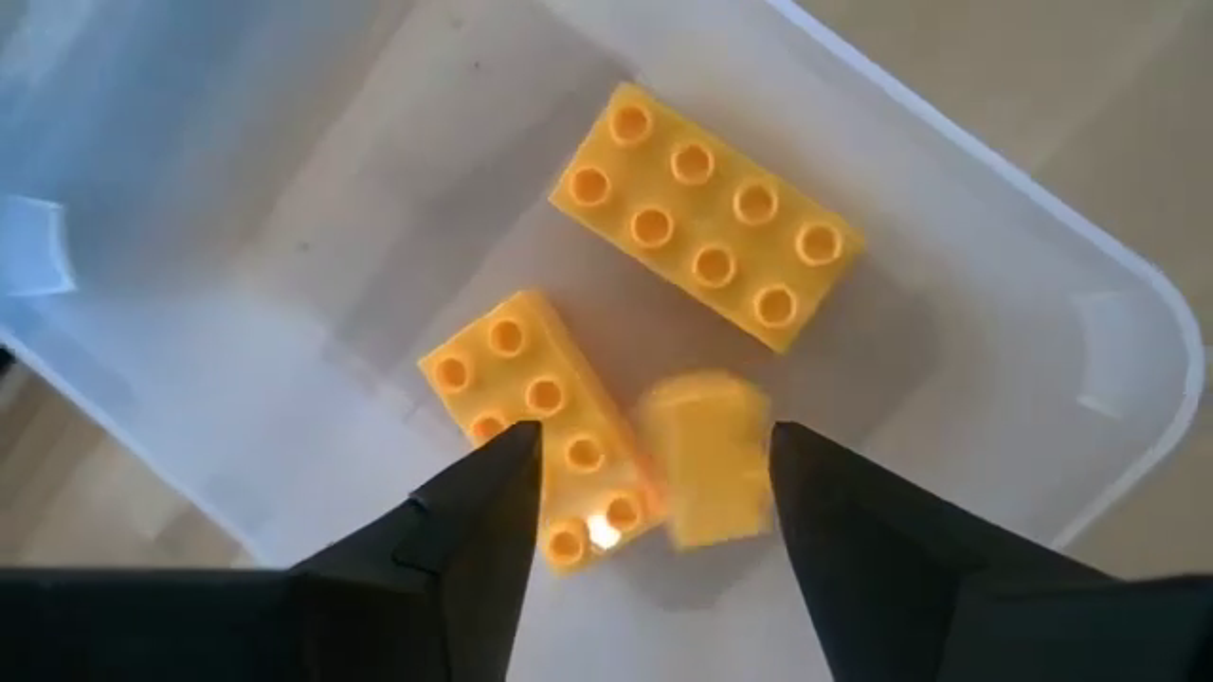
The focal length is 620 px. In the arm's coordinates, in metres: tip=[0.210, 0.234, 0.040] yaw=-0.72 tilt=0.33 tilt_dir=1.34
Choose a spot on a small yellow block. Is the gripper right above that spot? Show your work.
Small yellow block: pixel (706, 465)
Going straight down, the gripper lands at: (672, 437)
Gap right in the picture ≈ 0.007 m
Gap up in the picture ≈ -0.005 m
Picture right, in the arm's axes = (cos(yaw), sin(yaw)) = (cos(-0.72), sin(-0.72)) = (0.752, -0.659)
Picture up, in the arm's axes = (-sin(yaw), cos(yaw)) = (0.659, 0.752)
Move = gap right × picture right + gap up × picture up = 0.007 × (0.752, -0.659) + (-0.005) × (0.659, 0.752) = (0.002, -0.008) m
Target = tip + move = (0.210, 0.234) + (0.002, -0.008) = (0.212, 0.226) m
Length of the move = √(0.002² + (-0.008)²) = 0.008 m
Lined up (within 0.02 m)? 0.008 < 0.02, so yes
